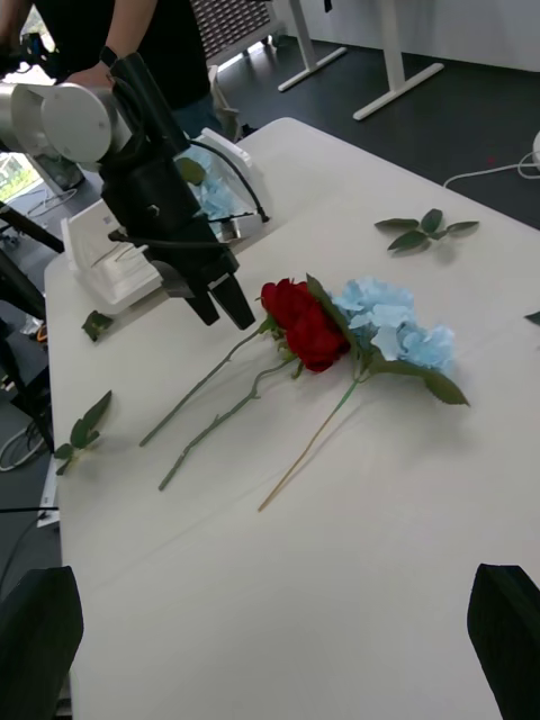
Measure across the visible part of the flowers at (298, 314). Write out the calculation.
Actual span ≈ 13.2 cm
Opposite edges: (277, 283), (332, 365)
Apparent span = √((332 − 277)² + (365 − 283)²) = 99 px
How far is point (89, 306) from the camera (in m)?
0.882
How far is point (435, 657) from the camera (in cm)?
33.9
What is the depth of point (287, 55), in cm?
348.4
